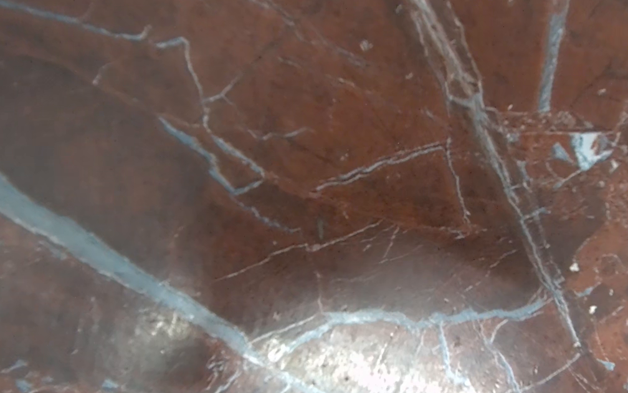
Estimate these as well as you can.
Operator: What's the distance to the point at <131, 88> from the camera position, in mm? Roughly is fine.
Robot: About 106 mm.
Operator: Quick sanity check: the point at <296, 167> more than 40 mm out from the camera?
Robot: Yes.
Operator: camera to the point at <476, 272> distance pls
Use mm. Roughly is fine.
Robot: About 112 mm.
